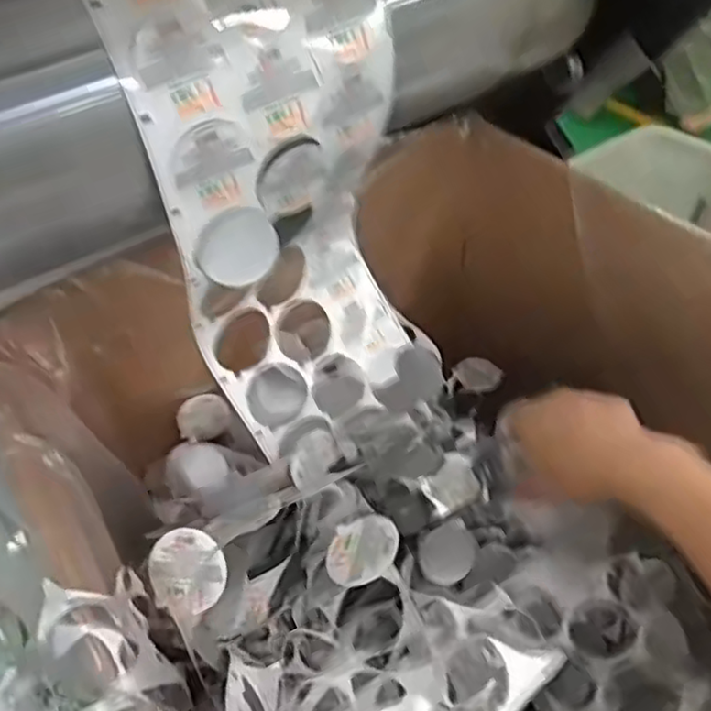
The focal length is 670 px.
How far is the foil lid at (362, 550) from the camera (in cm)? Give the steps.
Edge pixels: (327, 550), (398, 549)
Physical span ≈ 4.8 cm
Apparent span = √((398 - 327)² + (550 - 549)²) = 71 px
Depth = focal length × physical span / apparent span = 670 × 4.8 / 71 = 45.3 cm
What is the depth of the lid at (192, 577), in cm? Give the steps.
Edge pixels: (192, 528), (192, 615)
Physical span ≈ 5.7 cm
Apparent span = 615 - 528 = 87 px
Depth = focal length × physical span / apparent span = 670 × 5.7 / 87 = 43.9 cm
